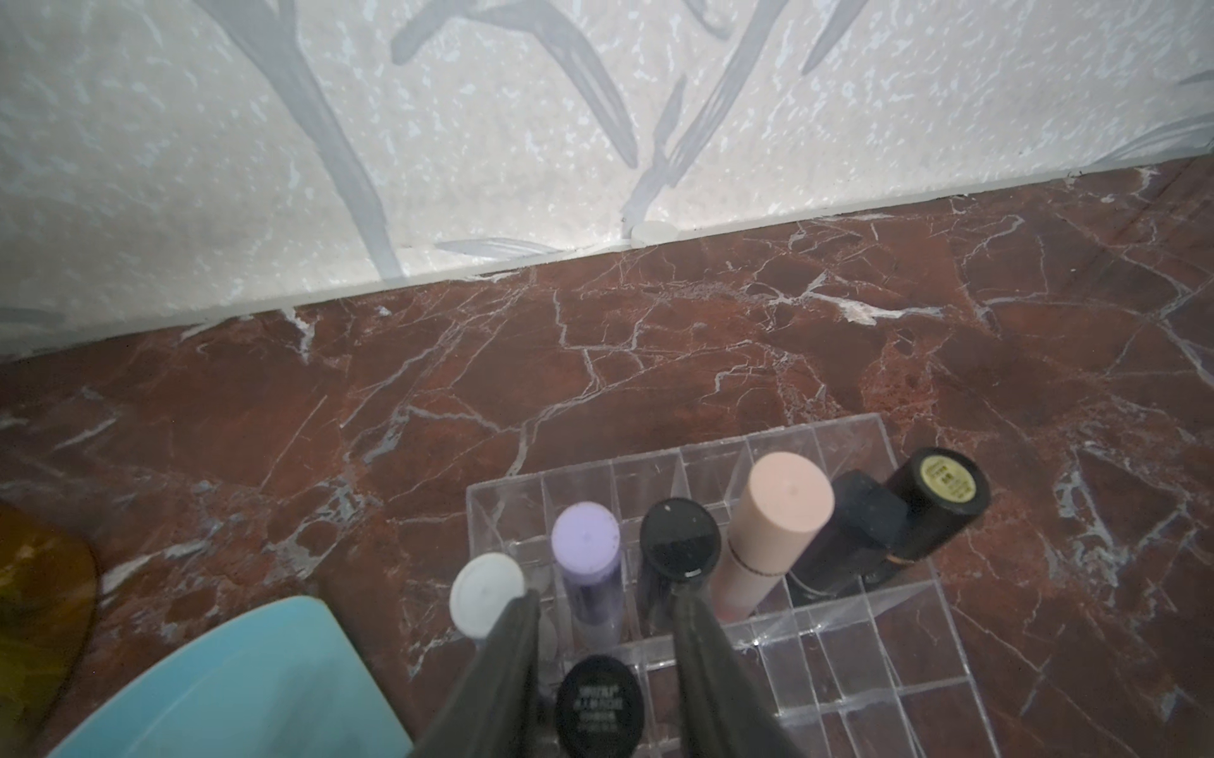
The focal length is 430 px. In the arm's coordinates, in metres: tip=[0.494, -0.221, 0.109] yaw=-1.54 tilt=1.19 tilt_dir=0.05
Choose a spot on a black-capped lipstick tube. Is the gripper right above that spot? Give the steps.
Black-capped lipstick tube: pixel (599, 705)
Going straight down, the gripper lands at: (613, 684)
Error right in the picture ≈ -0.002 m
Error up in the picture ≈ -0.014 m
Picture right, in the arm's axes = (cos(yaw), sin(yaw)) = (cos(-1.54), sin(-1.54)) = (0.031, -1.000)
Picture up, in the arm's axes = (-sin(yaw), cos(yaw)) = (1.000, 0.031)
Move = error right × picture right + error up × picture up = -0.002 × (0.031, -1.000) + (-0.014) × (1.000, 0.031) = (-0.014, 0.002) m
Goal = tip + move = (0.494, -0.221) + (-0.014, 0.002) = (0.480, -0.219) m
Distance to move = √((-0.014)² + 0.002²) = 0.014 m
Lined up (within 0.02 m)? 0.014 < 0.02, so yes
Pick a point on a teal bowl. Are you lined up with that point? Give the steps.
Teal bowl: pixel (229, 690)
Going straight down, the gripper lands at: (613, 684)
Error right in the picture ≈ -0.153 m
Error up in the picture ≈ -0.001 m
Picture right, in the arm's axes = (cos(yaw), sin(yaw)) = (cos(-1.54), sin(-1.54)) = (0.031, -1.000)
Picture up, in the arm's axes = (-sin(yaw), cos(yaw)) = (1.000, 0.031)
Move = error right × picture right + error up × picture up = -0.153 × (0.031, -1.000) + (-0.001) × (1.000, 0.031) = (-0.006, 0.153) m
Goal = tip + move = (0.494, -0.221) + (-0.006, 0.153) = (0.488, -0.068) m
Distance to move = √((-0.006)² + 0.153²) = 0.153 m
Lined up (within 0.02 m)? 0.153 ≥ 0.02, so no
